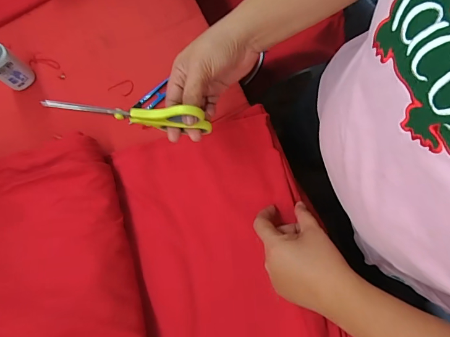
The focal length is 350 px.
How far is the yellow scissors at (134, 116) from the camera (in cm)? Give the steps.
Opposite edges: (42, 104), (208, 120)
Real span across the view ≈ 19.2 cm
Apparent span = √((208 − 42)² + (120 − 104)²) = 167 px
Distance = focal length × real span ÷ apparent span = 350 × 19.2 ÷ 167 = 40.2 cm
